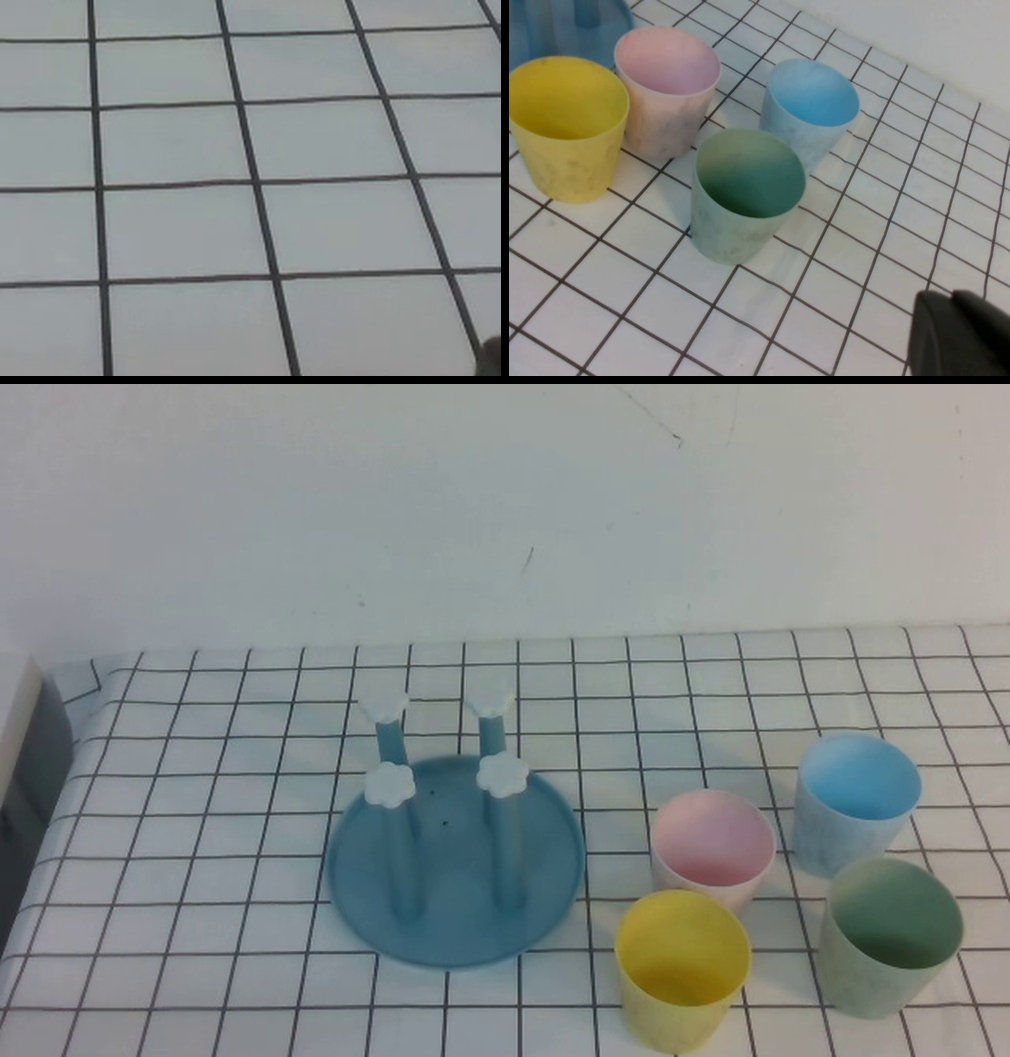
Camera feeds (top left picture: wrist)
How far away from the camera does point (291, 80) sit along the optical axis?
16.33 inches

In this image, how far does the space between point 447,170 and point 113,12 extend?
14.0cm

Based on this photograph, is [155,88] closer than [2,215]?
No

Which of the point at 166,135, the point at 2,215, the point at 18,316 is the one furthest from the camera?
the point at 166,135

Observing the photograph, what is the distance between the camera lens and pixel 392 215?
366mm

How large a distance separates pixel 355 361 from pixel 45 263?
0.300 ft

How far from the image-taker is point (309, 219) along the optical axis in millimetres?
362

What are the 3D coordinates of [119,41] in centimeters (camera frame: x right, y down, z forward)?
(-4.7, -5.3, 42.6)

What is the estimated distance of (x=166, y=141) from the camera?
0.39 meters

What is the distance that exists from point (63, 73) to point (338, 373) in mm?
154

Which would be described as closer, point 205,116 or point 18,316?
point 18,316

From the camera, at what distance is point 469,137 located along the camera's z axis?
0.40 m

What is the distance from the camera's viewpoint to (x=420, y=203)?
372mm

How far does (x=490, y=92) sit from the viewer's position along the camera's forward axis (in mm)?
416

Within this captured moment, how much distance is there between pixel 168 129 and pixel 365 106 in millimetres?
68

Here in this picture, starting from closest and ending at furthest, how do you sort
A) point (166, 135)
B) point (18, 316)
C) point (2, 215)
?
point (18, 316) < point (2, 215) < point (166, 135)

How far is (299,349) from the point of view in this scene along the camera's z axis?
1.065 feet

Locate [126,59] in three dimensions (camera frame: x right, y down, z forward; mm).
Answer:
(-44, -46, 418)

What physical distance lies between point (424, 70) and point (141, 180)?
0.378ft

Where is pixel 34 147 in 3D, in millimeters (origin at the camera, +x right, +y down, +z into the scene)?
(-70, -13, 379)

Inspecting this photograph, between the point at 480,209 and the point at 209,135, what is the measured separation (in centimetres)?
8.7

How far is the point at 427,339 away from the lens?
331mm
